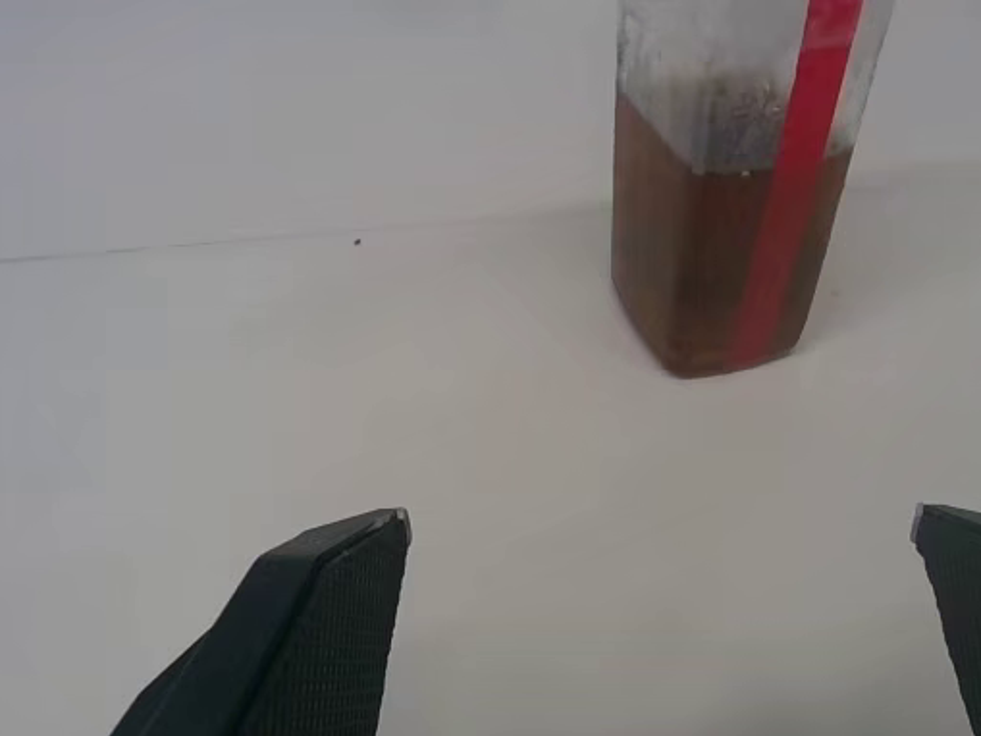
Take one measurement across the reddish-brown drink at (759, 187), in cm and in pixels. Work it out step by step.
True size ≈ 5.5 cm
Endpoints: (614, 185), (843, 189)
Size in pixels = √((843 - 614)² + (189 - 185)²) = 229 px
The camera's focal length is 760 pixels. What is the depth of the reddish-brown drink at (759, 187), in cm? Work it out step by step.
Depth = focal length · true size / size in pixels = 760 · 5.5 / 229 = 18.3 cm
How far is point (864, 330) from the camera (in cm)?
21.2
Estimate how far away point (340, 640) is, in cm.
7.7
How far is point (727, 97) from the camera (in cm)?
14.2
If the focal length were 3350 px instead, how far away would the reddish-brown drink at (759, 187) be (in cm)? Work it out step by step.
Depth = focal length · true size / size in pixels = 3350 · 5.5 / 229 = 80.5 cm
